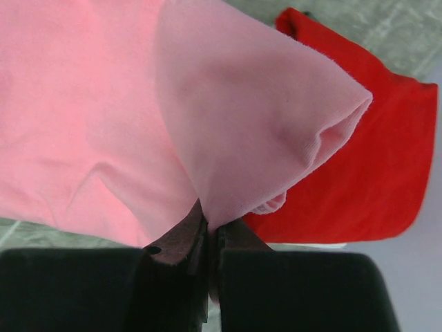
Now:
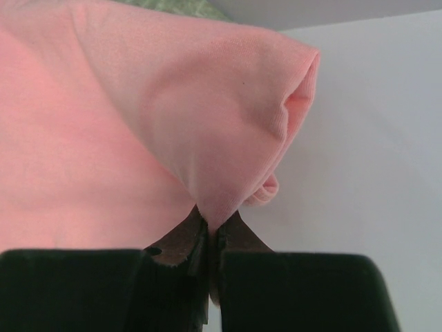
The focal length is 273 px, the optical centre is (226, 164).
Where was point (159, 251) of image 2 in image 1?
on the gripper
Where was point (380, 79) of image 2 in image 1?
out of view
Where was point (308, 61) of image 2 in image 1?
moved
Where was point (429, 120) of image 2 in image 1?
out of view
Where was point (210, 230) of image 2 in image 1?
on the gripper
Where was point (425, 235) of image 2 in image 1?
out of view
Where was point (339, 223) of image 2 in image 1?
out of view
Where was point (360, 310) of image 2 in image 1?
on the gripper
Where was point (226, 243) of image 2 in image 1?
on the gripper
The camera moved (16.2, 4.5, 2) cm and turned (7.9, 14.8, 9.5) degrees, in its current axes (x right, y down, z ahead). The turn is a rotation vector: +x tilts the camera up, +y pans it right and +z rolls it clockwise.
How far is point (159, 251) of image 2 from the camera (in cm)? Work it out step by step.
Same point in image 1: it moves with the camera, so can't triangulate
Estimated depth ~ 7.1 cm
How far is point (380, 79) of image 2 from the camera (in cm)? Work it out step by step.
Same point in image 1: out of view, so can't triangulate
Estimated depth ~ 28.6 cm
